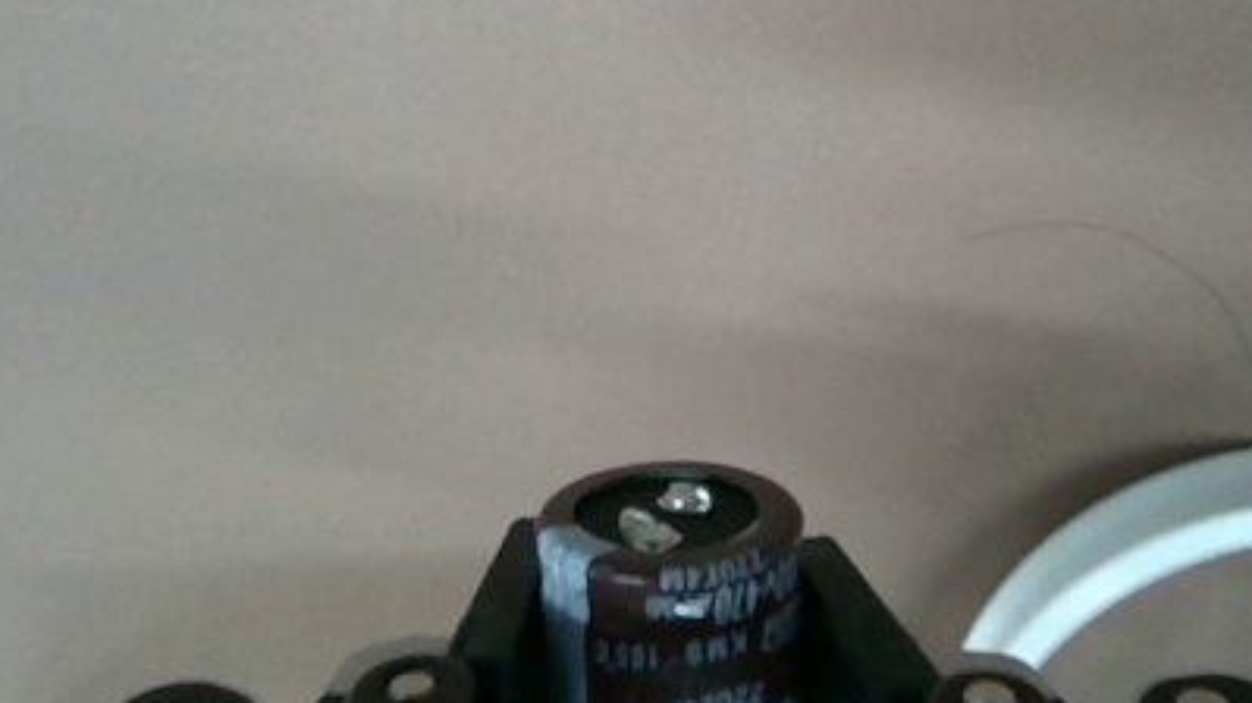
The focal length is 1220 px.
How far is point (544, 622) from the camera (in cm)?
13.7
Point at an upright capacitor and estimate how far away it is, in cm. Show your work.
Position in the image: (660, 679)
Edge pixels: (547, 687), (795, 687)
Apparent size = 795 − 547 = 248 px
Physical size ≈ 2.7 cm
Depth = focal length × physical size / apparent size = 1220 × 2.7 / 248 = 13.3 cm
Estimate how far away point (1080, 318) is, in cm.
25.2
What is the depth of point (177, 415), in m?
0.283
